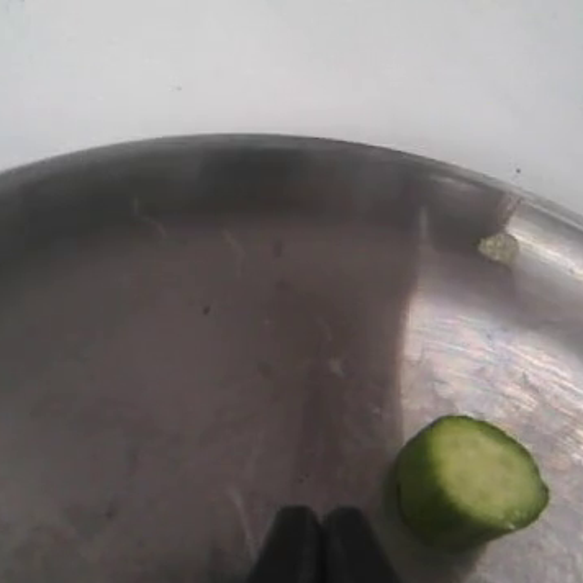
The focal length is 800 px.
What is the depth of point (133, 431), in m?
0.125
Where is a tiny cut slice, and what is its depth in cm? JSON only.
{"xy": [469, 479], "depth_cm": 12.7}
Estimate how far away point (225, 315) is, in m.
0.142
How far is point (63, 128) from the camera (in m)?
0.147
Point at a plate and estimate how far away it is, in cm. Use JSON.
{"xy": [118, 411], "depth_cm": 12.6}
